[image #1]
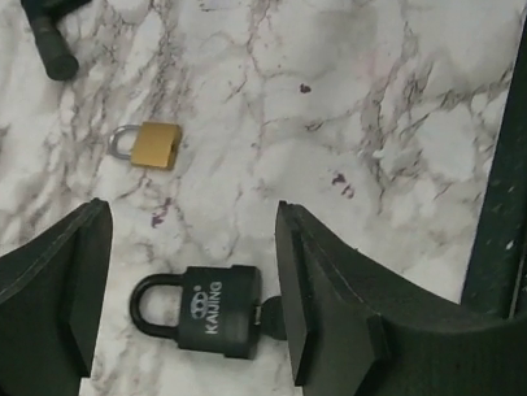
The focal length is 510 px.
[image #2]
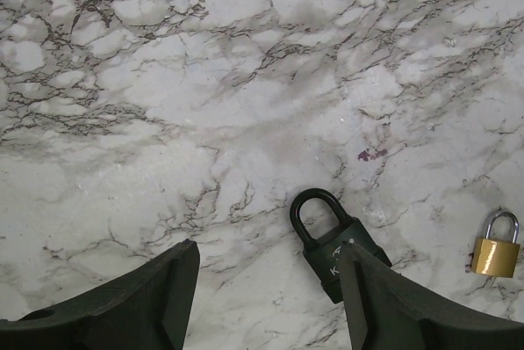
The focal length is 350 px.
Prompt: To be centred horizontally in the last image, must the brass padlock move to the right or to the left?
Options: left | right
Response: left

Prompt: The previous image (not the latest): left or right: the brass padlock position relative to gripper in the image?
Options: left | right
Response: left

